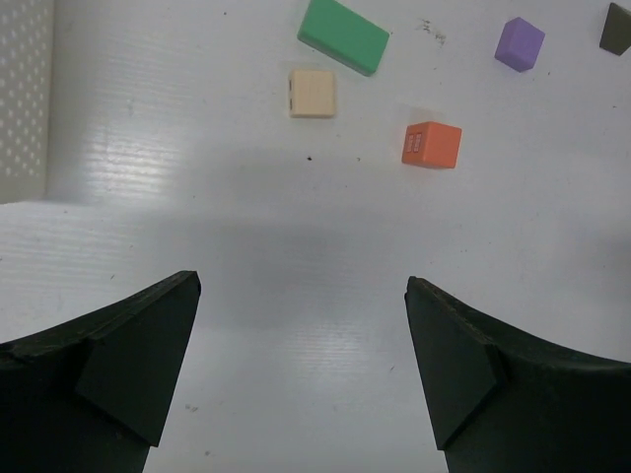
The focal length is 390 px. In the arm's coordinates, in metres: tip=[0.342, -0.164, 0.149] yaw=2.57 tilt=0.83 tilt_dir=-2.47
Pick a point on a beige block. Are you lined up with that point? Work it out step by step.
Beige block: pixel (312, 88)
Spot straight below the gripper: (245, 242)
Gap right in the image ≈ 0.043 m
Gap up in the image ≈ 0.106 m
Image right, in the arm's axes = (cos(yaw), sin(yaw)) = (cos(2.57), sin(2.57)) = (-0.841, 0.541)
Image up, in the arm's axes = (-sin(yaw), cos(yaw)) = (-0.541, -0.841)
Move = gap right · image right + gap up · image up = 0.043 · (-0.841, 0.541) + 0.106 · (-0.541, -0.841) = (-0.094, -0.066) m
New position = tip + move = (0.342, -0.164) + (-0.094, -0.066) = (0.248, -0.230) m
Length of the move = √((-0.094)² + (-0.066)²) = 0.115 m
Lined up (within 0.02 m)? 0.115 ≥ 0.02, so no
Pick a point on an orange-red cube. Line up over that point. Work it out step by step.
Orange-red cube: pixel (432, 142)
Spot straight below the gripper: (245, 242)
Gap right in the image ≈ 0.129 m
Gap up in the image ≈ 0.072 m
Image right, in the arm's axes = (cos(yaw), sin(yaw)) = (cos(2.57), sin(2.57)) = (-0.841, 0.541)
Image up, in the arm's axes = (-sin(yaw), cos(yaw)) = (-0.541, -0.841)
Move = gap right · image right + gap up · image up = 0.129 · (-0.841, 0.541) + 0.072 · (-0.541, -0.841) = (-0.147, 0.009) m
New position = tip + move = (0.342, -0.164) + (-0.147, 0.009) = (0.195, -0.155) m
Length of the move = √((-0.147)² + 0.009²) = 0.147 m
Lined up before moving (within 0.02 m)? 0.147 ≥ 0.02, so no
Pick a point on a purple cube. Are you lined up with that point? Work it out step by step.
Purple cube: pixel (523, 39)
Spot straight below the gripper: (245, 242)
Gap right in the image ≈ 0.217 m
Gap up in the image ≈ 0.158 m
Image right, in the arm's axes = (cos(yaw), sin(yaw)) = (cos(2.57), sin(2.57)) = (-0.841, 0.541)
Image up, in the arm's axes = (-sin(yaw), cos(yaw)) = (-0.541, -0.841)
Move = gap right · image right + gap up · image up = 0.217 · (-0.841, 0.541) + 0.158 · (-0.541, -0.841) = (-0.268, -0.015) m
New position = tip + move = (0.342, -0.164) + (-0.268, -0.015) = (0.074, -0.179) m
Length of the move = √((-0.268)² + (-0.015)²) = 0.268 m
Lined up (within 0.02 m)? 0.268 ≥ 0.02, so no
